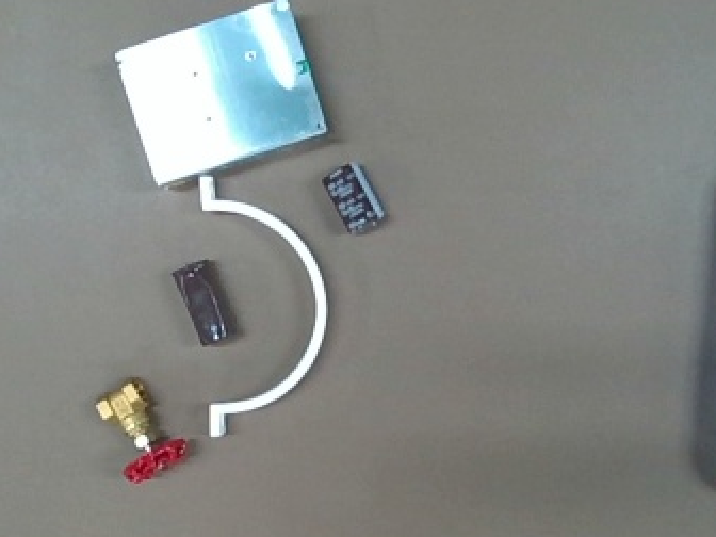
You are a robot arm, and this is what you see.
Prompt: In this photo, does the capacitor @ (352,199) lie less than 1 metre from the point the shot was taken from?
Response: yes

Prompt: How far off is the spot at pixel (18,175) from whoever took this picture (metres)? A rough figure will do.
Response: about 0.63 metres

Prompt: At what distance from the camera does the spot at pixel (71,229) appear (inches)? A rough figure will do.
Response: about 25 inches

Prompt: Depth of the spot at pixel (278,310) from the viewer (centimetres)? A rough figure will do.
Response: about 64 centimetres

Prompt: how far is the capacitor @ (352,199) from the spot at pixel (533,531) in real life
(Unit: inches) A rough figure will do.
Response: about 12 inches

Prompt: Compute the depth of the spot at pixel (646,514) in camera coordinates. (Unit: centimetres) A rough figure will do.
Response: about 66 centimetres

